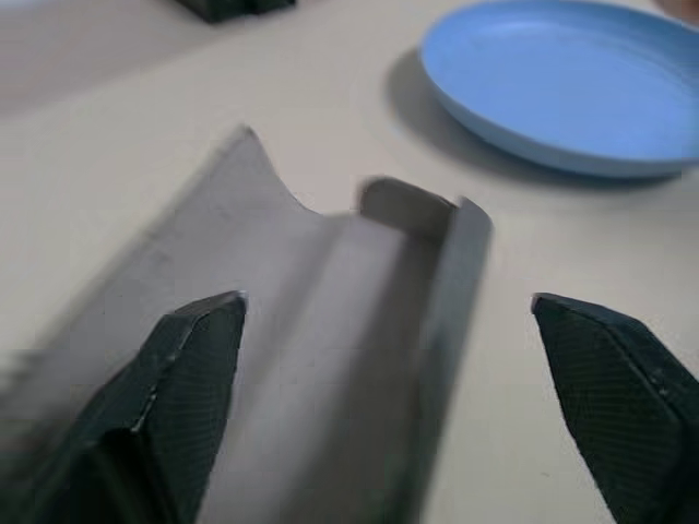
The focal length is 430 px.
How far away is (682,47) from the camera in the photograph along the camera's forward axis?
278 millimetres

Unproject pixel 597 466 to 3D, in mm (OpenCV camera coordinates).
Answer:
(45, 37, 77)

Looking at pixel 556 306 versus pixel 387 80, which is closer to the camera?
pixel 556 306

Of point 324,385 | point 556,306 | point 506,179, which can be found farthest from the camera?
point 506,179

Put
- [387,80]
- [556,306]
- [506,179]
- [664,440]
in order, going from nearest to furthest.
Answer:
[664,440]
[556,306]
[506,179]
[387,80]

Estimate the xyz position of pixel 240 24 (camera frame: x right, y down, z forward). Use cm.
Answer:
(-8.9, -19.7, 34.7)

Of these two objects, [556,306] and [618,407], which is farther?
[556,306]

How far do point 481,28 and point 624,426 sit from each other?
30.7 centimetres

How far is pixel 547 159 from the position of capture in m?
0.203

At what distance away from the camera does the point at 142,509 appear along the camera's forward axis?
0.060m

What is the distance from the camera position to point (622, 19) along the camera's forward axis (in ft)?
0.981

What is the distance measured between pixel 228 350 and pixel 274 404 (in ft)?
0.189

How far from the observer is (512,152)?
0.213m

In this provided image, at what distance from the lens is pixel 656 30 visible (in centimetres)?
28.8

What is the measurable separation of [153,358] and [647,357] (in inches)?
3.08

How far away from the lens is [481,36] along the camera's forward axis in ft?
0.982

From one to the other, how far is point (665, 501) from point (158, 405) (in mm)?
74

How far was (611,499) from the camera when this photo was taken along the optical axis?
73 mm

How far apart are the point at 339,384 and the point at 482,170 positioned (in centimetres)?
13.6

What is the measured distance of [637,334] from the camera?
0.073m

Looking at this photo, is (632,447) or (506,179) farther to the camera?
(506,179)

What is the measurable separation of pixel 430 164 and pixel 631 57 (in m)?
0.185

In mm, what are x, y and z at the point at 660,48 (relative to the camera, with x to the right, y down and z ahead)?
(209, -146, 285)
